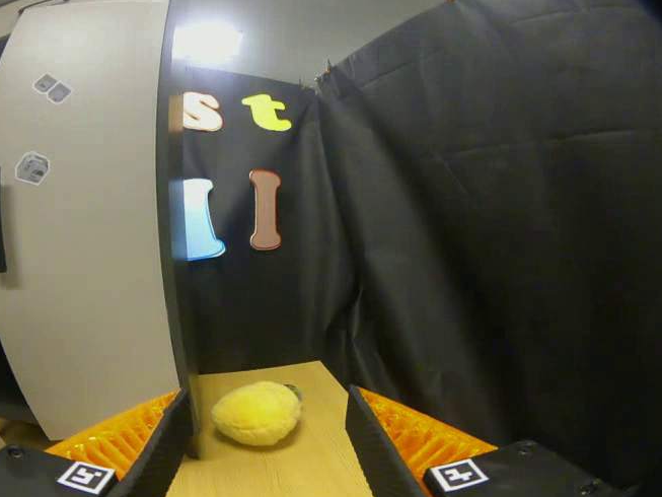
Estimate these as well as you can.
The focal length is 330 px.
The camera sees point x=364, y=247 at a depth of 1185 millimeters.
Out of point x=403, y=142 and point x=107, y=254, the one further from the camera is point x=403, y=142.
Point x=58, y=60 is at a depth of 244 millimeters.
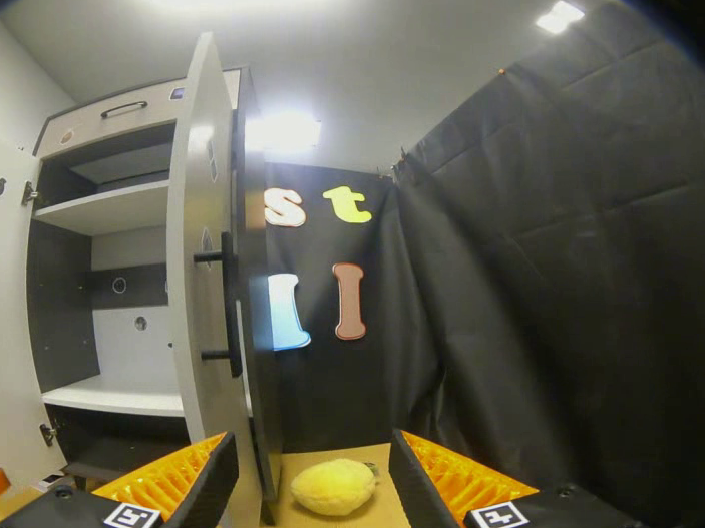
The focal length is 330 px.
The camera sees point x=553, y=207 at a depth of 738 millimeters.
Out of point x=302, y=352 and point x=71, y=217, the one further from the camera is point x=302, y=352.
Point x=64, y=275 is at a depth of 547 millimeters.
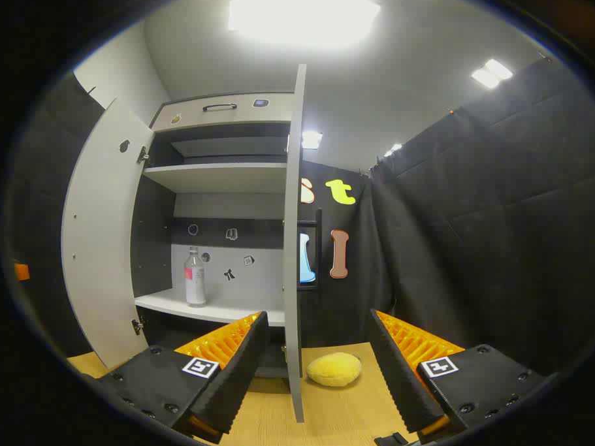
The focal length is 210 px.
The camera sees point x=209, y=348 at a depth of 91 millimeters.
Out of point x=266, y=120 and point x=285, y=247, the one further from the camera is point x=266, y=120.
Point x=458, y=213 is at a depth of 745 millimeters.
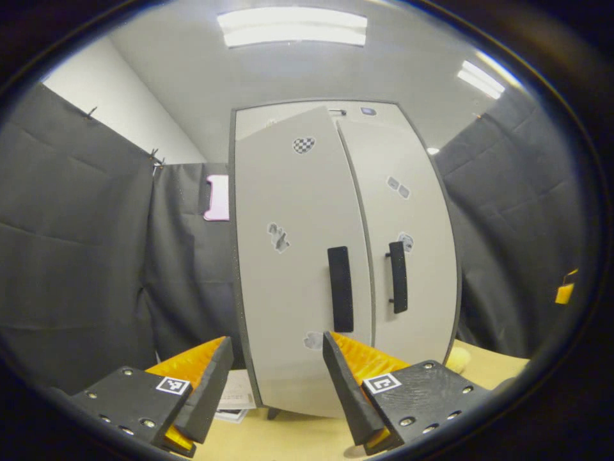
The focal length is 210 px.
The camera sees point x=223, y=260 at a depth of 944 millimeters.
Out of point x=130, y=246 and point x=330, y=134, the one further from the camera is point x=130, y=246.
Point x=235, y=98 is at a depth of 1679 millimeters.
